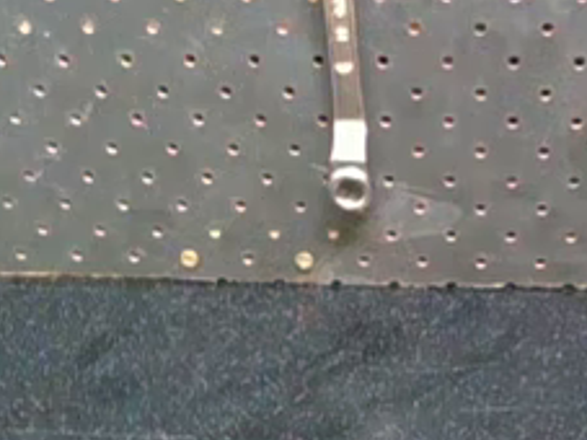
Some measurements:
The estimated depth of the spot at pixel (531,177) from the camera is 0.341 metres.
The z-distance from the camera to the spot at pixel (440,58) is 0.327 metres.
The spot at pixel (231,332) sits 0.368 metres from the camera.
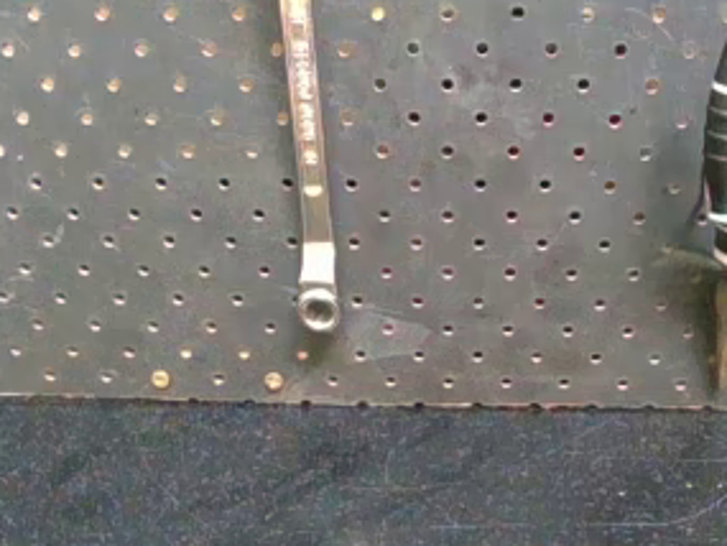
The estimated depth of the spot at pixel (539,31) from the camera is 0.307 metres.
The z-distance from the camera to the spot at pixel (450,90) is 0.319 metres.
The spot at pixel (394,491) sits 0.326 metres from the camera.
